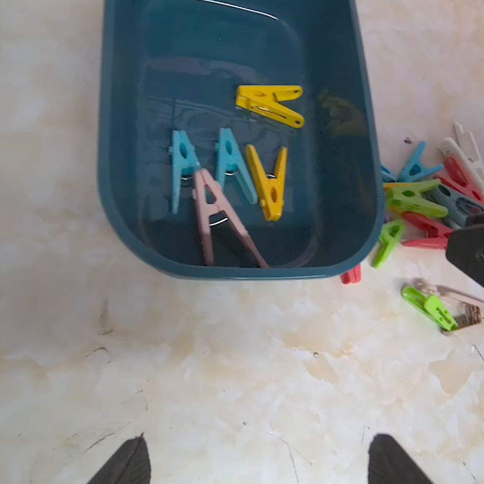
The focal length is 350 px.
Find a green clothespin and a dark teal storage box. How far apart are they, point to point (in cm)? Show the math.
Green clothespin: pixel (427, 303), depth ≈ 25.5 cm
Dark teal storage box: pixel (207, 29), depth ≈ 27.8 cm
Difference in the image plane ≈ 26.2 cm
Depth difference = 27.8 - 25.5 = 2.3 cm
Distance = √(difference in the image plane² + depth difference²) = √(26.2² + 2.3²) = 26.3 cm
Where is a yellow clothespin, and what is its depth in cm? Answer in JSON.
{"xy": [258, 98], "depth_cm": 26.4}
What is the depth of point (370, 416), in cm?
24.7
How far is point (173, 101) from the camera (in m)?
0.26
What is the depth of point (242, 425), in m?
0.22
